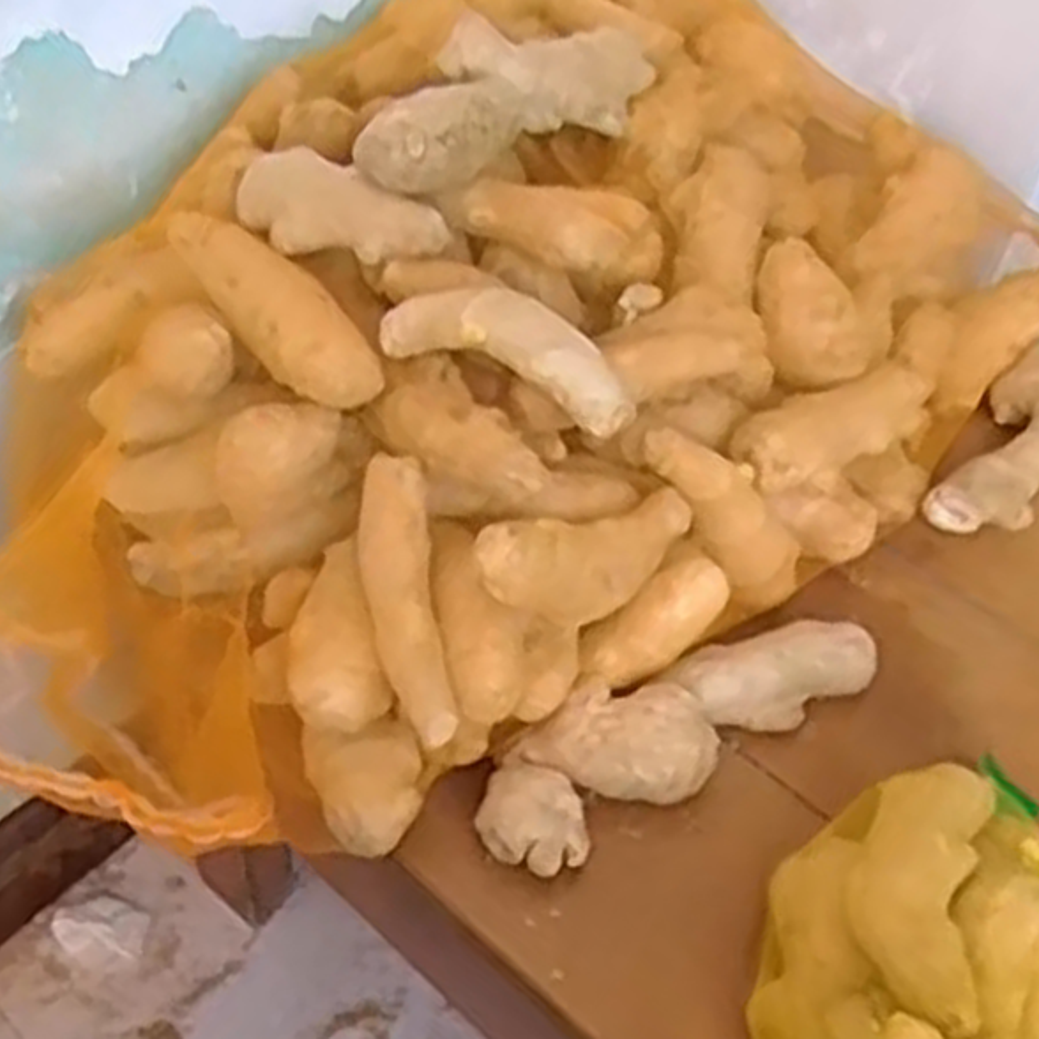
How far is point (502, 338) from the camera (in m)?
0.459
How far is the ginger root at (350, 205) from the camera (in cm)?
49.6
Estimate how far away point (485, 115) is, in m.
0.503
